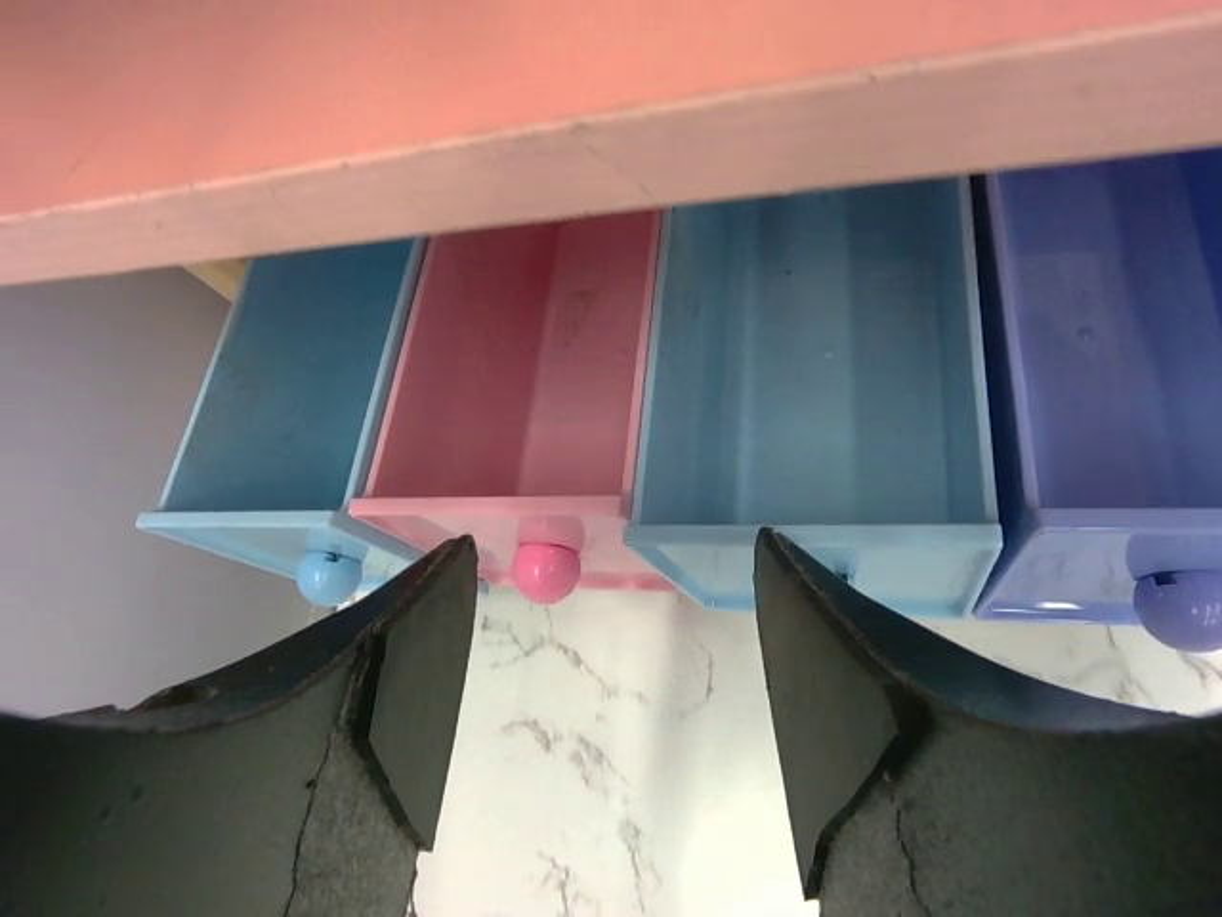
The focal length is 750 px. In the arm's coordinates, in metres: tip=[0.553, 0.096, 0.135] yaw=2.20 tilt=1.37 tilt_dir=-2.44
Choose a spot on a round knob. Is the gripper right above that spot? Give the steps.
Round knob: at (545, 572)
Spot straight below the gripper: (734, 671)
Gap right in the image: about -0.030 m
Gap up in the image: about 0.011 m
Image right, in the arm's axes = (cos(yaw), sin(yaw)) = (cos(2.20), sin(2.20)) = (-0.589, 0.808)
Image up, in the arm's axes = (-sin(yaw), cos(yaw)) = (-0.808, -0.589)
Move = gap right * image right + gap up * image up = -0.030 * (-0.589, 0.808) + 0.011 * (-0.808, -0.589) = (0.009, -0.031) m
Goal = tip + move = (0.553, 0.096) + (0.009, -0.031) = (0.562, 0.065) m
Distance to move = sqrt(0.009^2 + (-0.031)^2) = 0.032 m
Lined up (within 0.02 m)? 0.032 >= 0.02, so no
